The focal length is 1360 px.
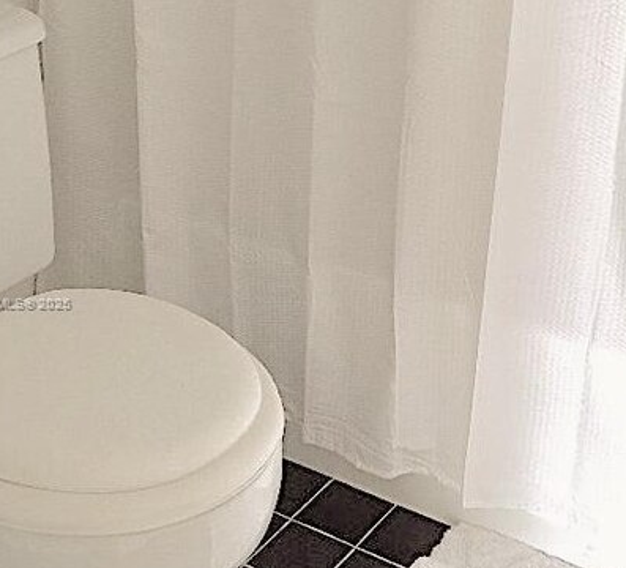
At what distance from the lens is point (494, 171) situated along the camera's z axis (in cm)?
157

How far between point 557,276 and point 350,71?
1.16 feet

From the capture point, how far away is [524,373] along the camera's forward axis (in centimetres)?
164

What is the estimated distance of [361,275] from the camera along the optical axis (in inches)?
69.3

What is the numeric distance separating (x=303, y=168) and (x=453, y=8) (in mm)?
348

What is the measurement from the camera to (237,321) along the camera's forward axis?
191 centimetres

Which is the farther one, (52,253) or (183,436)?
(52,253)

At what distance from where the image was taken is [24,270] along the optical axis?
5.63 ft

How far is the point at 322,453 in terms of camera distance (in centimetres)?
201

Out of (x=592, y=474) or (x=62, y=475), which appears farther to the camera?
(x=592, y=474)

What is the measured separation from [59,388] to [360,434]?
56 centimetres

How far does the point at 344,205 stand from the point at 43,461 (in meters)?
0.56

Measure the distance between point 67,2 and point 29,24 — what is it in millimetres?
241

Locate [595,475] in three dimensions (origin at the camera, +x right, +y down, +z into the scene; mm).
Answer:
(350, 238, 1667)

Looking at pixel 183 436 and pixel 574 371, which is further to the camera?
pixel 574 371

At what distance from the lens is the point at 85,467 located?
4.36 ft

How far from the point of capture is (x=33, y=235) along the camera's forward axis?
1708 mm

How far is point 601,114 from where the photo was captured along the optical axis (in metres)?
1.46

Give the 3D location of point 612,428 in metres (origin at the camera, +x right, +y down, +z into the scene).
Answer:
(0.36, 0.17, 1.62)

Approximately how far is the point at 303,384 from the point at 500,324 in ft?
1.30

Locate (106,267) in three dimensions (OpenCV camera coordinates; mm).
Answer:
(-306, -24, 2023)
